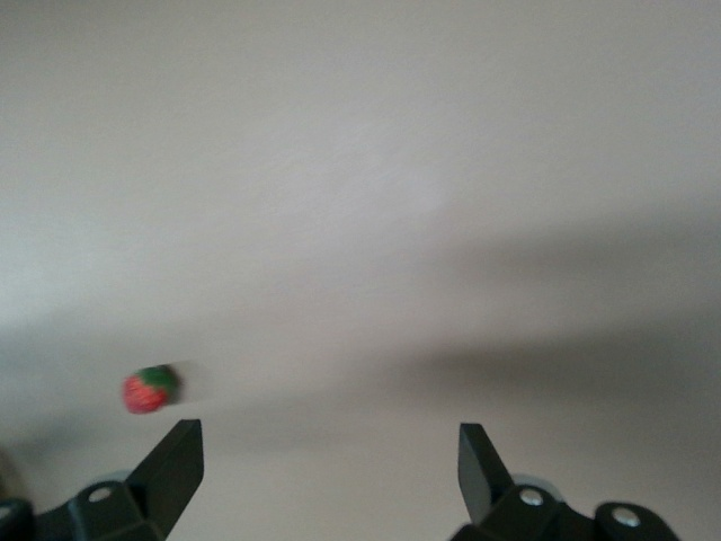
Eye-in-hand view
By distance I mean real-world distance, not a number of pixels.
Report the point-to-point distance between the spot at pixel (509, 224) and the spot at pixel (634, 262).
70 mm
Checking: how far is the spot at pixel (634, 262) from my camera right now?
239 mm
How far is the spot at pixel (490, 432) to the spot at pixel (421, 436)?
45 mm
Less than 100 mm from the camera: is that where the spot at pixel (521, 335) is?
no
Is the spot at pixel (582, 521) at a shallower depth than the spot at pixel (509, 224)?
yes
please estimate depth for the spot at pixel (434, 50)
250 mm
